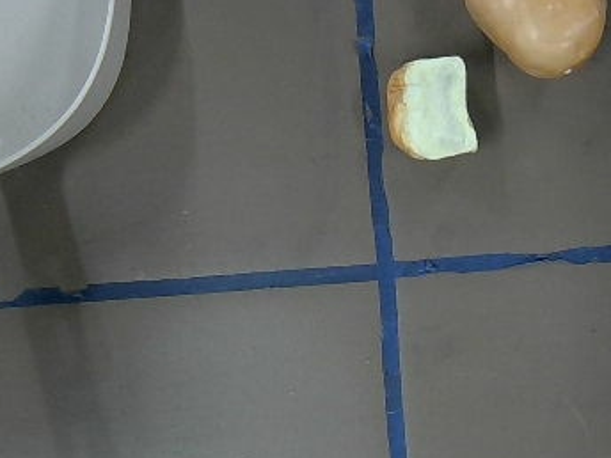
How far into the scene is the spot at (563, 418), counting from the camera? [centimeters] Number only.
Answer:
47.4
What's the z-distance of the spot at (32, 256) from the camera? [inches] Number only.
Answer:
19.7
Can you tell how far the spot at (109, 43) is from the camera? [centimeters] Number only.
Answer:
46.0
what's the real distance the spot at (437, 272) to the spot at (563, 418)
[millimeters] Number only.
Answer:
116
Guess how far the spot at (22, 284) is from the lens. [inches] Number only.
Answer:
19.8
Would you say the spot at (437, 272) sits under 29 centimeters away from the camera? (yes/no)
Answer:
No.
